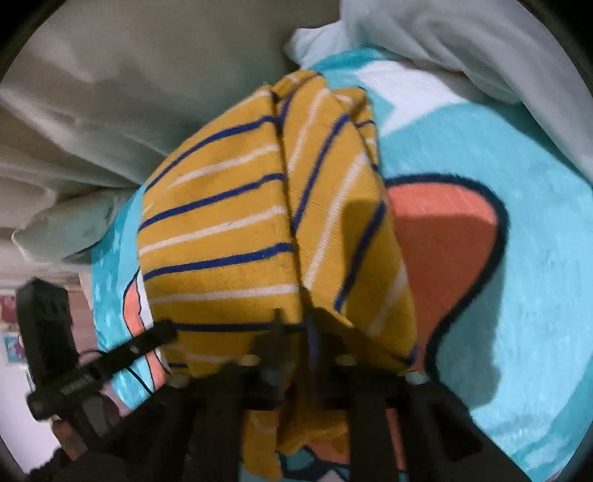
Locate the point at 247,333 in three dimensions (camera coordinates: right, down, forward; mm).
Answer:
(-27, 47, 127)

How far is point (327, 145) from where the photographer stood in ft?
0.39

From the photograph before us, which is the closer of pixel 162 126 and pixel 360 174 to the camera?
pixel 360 174

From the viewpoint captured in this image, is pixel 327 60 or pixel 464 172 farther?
pixel 327 60

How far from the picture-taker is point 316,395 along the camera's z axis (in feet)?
0.22

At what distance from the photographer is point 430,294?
0.12m

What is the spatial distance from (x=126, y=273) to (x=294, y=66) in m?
0.43

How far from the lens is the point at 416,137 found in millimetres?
124

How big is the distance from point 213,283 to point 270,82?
25.7 cm

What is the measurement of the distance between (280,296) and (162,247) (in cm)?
10.9

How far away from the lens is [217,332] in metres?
0.14

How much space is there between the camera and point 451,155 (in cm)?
11.1

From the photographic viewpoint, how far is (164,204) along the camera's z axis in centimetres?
16.2

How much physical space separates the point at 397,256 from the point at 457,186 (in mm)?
69

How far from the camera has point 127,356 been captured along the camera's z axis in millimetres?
127

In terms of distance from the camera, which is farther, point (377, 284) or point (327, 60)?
point (327, 60)

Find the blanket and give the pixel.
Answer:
(519, 260)

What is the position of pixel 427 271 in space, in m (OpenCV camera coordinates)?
(0.082, 0.011, 0.121)
